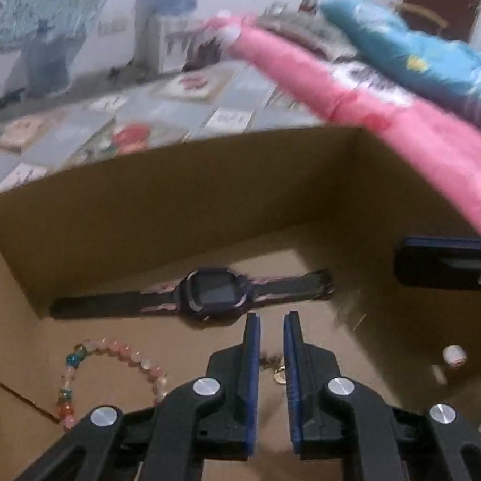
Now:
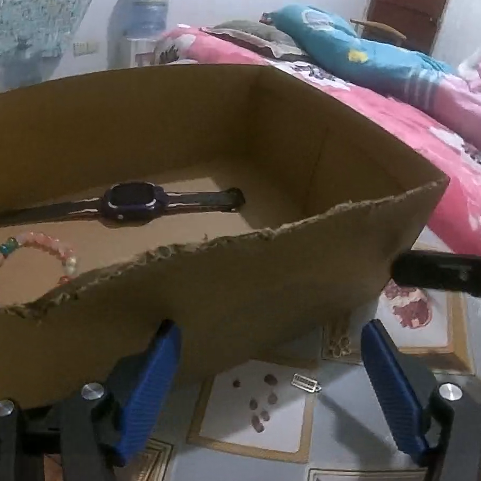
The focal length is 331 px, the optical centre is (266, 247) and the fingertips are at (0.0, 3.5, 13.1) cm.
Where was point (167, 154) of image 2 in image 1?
[241, 225]
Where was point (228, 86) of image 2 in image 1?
[320, 152]
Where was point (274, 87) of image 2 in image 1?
[368, 151]
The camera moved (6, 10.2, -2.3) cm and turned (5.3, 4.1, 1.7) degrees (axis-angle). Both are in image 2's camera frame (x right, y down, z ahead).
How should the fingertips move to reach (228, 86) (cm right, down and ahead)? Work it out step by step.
Match in image 1: (320, 152)
Lens distortion: too large to triangulate
Depth ≈ 29.6 cm
Right of the camera ≈ -3.7 cm
Down from the camera ≈ -15.8 cm
From the fingertips = (right, down, depth) - fingertips = (-3.7, -15.8, 29.6) - (0.0, 3.5, 13.1) = (-3.7, -19.3, 16.5) cm
Between the fingers? no
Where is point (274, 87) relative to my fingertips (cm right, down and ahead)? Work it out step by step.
Match in image 1: (368, 151)
Lens distortion: too large to triangulate
Depth ≈ 29.5 cm
Right of the camera ≈ 0.8 cm
Down from the camera ≈ -15.5 cm
From the fingertips = (right, down, depth) - fingertips = (0.8, -15.5, 29.5) - (0.0, 3.5, 13.1) = (0.8, -19.0, 16.4) cm
Between the fingers? no
